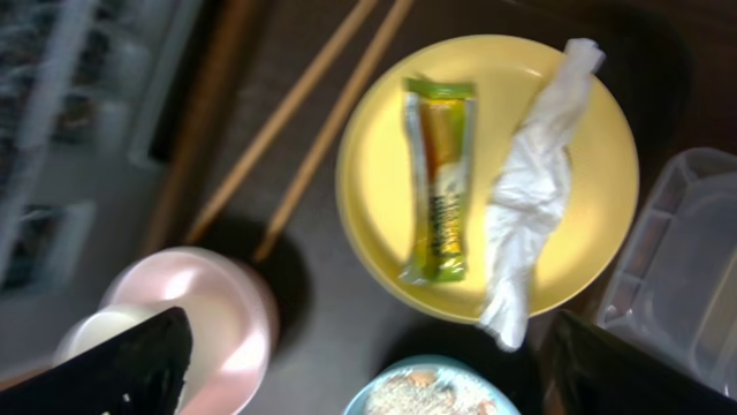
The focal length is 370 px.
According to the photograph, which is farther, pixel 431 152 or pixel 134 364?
pixel 431 152

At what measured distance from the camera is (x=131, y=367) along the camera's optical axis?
73 mm

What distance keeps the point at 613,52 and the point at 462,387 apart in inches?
9.74

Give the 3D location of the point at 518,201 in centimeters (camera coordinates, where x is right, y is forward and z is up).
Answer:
(10.2, 24.7, 0.3)

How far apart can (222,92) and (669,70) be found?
31.6cm

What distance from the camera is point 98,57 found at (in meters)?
0.221

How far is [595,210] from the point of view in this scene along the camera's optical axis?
0.239 metres

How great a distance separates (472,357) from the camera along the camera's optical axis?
263mm

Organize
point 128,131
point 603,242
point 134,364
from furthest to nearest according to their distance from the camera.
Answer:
point 128,131 > point 603,242 > point 134,364

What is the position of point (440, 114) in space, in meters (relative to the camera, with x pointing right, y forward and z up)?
(0.052, 0.257, 0.063)

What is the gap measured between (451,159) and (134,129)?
22.1 cm

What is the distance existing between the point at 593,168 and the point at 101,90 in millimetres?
315

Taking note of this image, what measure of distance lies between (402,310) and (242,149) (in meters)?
0.173

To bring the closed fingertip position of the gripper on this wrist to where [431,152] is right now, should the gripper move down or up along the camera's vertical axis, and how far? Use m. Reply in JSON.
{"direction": "up", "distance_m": 0.071}

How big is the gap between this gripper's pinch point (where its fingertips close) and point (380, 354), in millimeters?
194

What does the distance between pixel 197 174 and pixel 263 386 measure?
174 mm

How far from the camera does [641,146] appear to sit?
0.244 metres

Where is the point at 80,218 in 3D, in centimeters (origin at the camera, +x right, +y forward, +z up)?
(-18.9, 24.5, -0.8)

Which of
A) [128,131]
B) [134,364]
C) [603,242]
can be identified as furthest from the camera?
[128,131]

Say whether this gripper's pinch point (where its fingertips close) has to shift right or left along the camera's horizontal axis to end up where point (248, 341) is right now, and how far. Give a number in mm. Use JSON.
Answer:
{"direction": "left", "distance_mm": 76}

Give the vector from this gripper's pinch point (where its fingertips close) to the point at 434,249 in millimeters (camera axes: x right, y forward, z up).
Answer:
(48, 160, 5)

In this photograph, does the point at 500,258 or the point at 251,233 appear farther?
the point at 251,233

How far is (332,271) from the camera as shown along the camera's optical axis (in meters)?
0.280

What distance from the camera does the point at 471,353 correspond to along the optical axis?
263 millimetres

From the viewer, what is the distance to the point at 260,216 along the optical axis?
0.948 ft

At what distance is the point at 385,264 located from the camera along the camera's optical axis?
0.860ft
